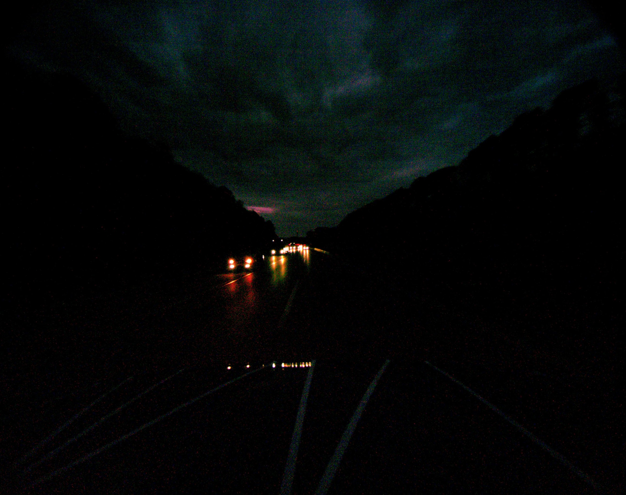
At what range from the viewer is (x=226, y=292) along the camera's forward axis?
28.5 ft

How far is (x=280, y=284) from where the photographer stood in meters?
10.2

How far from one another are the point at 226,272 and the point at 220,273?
446 millimetres

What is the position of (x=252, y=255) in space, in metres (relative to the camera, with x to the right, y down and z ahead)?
(-5.00, 0.47, 17.94)

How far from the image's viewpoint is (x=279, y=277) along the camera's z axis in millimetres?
12506

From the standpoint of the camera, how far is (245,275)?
1412 cm

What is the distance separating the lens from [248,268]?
15875mm

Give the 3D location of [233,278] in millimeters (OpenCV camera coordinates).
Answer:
(-4654, 1661, 12722)

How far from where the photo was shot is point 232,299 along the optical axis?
743 cm

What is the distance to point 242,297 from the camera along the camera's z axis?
7740mm

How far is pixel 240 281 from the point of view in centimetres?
1160

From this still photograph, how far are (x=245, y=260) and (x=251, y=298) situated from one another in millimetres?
8993

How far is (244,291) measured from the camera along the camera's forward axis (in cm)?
874

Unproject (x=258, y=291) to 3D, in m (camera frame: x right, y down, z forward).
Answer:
(-2.15, 1.62, 8.51)
